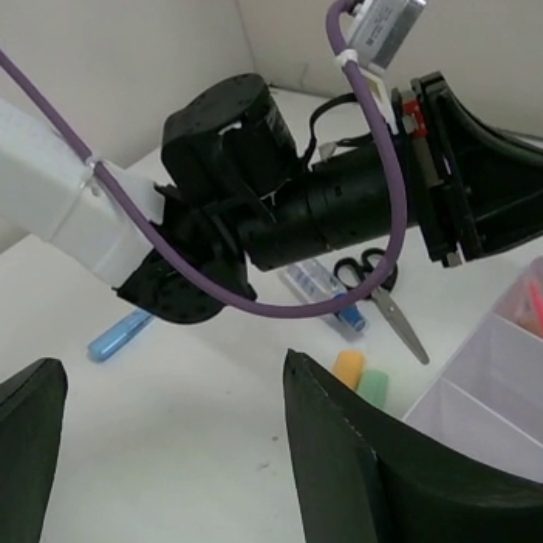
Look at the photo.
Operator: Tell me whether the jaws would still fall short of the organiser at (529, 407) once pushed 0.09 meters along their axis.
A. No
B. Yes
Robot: B
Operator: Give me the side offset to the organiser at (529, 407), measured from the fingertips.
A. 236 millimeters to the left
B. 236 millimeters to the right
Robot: B
